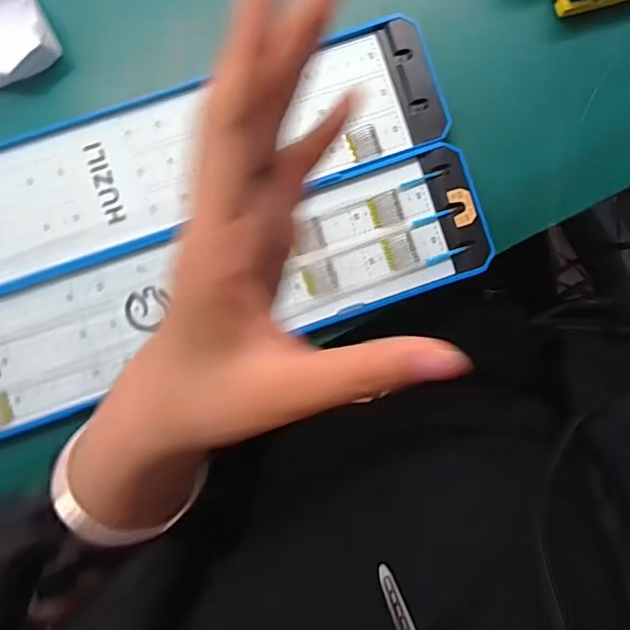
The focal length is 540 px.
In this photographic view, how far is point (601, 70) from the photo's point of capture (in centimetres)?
32.5

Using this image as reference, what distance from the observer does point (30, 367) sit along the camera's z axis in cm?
38.1

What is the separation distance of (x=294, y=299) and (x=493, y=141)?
17.4 centimetres

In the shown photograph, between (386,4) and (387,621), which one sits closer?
(387,621)

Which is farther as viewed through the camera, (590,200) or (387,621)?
(590,200)

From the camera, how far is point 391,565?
0.846ft

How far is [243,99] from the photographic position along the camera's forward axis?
0.505 ft

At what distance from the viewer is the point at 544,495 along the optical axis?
25.1 centimetres

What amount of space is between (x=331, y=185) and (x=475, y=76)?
0.128 metres

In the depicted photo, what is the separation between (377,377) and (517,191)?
0.236m

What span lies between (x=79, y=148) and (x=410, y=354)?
294 mm

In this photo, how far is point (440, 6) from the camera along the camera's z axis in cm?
33.6

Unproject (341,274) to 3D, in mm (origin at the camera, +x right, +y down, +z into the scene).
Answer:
(20, -29, 351)

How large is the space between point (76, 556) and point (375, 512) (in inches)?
5.59

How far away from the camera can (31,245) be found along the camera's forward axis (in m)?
0.369

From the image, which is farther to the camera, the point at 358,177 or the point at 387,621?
the point at 358,177

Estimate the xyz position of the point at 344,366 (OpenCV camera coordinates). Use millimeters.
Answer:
(11, 15, 179)

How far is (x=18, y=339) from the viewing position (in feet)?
1.245

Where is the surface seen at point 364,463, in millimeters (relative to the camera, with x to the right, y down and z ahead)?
(36, 92, 358)

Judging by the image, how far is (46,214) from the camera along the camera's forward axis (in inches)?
14.45

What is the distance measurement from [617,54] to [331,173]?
21.1cm
